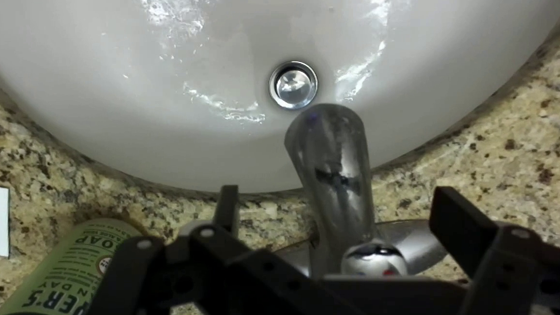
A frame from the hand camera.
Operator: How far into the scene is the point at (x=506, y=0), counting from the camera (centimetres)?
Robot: 22.8 centimetres
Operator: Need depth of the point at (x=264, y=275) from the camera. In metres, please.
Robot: 0.088 metres
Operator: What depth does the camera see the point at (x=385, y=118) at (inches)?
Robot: 10.2 inches
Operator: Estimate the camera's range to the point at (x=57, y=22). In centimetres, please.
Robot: 22.5 centimetres
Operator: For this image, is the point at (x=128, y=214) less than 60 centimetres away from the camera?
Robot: Yes
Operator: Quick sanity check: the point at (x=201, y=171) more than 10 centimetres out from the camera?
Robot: Yes
